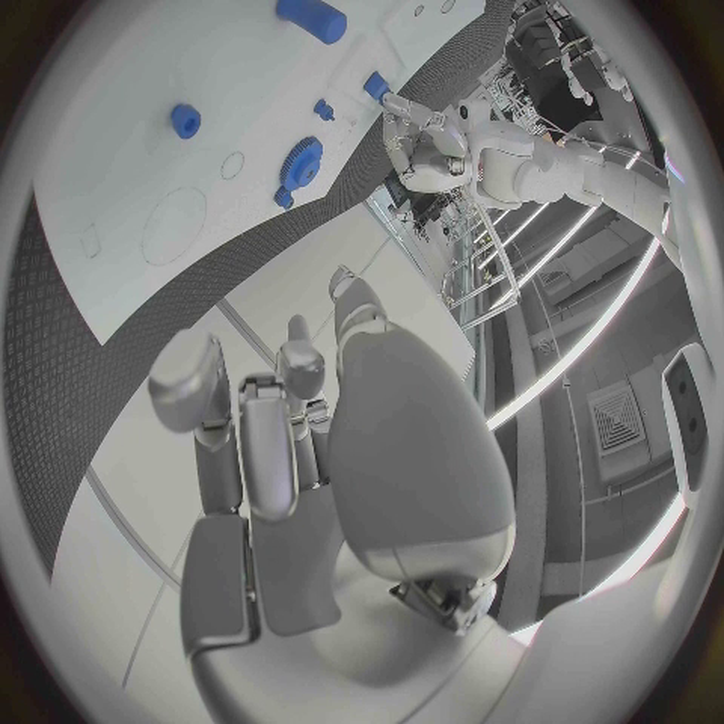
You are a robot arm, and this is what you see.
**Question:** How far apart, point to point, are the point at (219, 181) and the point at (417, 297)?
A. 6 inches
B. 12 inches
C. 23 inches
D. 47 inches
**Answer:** D

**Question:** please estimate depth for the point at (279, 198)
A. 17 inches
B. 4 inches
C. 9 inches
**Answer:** C

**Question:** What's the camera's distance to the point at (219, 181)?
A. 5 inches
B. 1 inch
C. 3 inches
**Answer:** A

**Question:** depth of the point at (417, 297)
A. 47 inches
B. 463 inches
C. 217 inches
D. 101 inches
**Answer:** A

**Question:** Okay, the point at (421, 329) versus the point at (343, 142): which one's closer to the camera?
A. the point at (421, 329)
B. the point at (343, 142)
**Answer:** B

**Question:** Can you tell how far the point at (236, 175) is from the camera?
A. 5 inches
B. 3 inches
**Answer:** A

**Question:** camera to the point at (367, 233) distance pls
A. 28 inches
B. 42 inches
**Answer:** B

